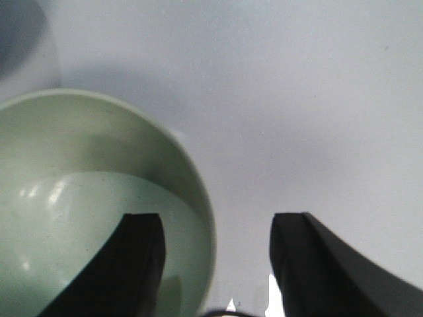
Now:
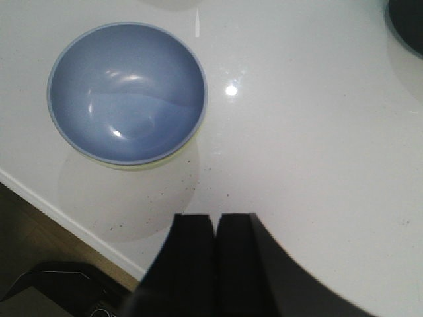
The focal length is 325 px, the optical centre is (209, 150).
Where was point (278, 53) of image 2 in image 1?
[355, 35]
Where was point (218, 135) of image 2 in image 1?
[246, 238]
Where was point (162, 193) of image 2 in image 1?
out of view
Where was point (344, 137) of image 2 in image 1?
out of view
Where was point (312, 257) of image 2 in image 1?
out of view
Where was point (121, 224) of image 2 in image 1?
out of view
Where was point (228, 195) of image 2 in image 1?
out of view
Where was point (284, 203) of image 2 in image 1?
out of view
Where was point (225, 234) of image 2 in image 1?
on the gripper
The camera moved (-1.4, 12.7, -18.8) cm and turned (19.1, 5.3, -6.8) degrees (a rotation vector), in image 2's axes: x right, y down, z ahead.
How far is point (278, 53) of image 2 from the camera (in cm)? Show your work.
Match in image 1: (355, 35)
Lens distortion: small
Corrected for the turn = (355, 35) rotated by (-19.1, -5.3, 6.8) degrees = (319, 164)
Parallax in y = 164 - 53 = 111 px
Pixels from centre = 164 - 150 = 14 px
Depth = (focal length · move down - pixels from centre · move ahead) / parallax = (325 · 12.7 - 14 · (-18.8)) / 111 = (4127.5 - (-263.2)) / 111 = 4390.7 / 111 = 39.6 cm
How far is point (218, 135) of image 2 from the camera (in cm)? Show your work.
Match in image 1: (246, 238)
Lens distortion: small
Corrected for the turn = (246, 238) rotated by (-19.1, -5.3, 6.8) degrees = (200, 373)
Parallax in y = 373 - 135 = 238 px
Pixels from centre = 373 - 150 = 223 px
Depth = (focal length · move down - pixels from centre · move ahead) / parallax = (325 · 12.7 - 223 · (-18.8)) / 238 = (4127.5 - (-4192.4)) / 238 = 8319.9 / 238 = 35.0 cm
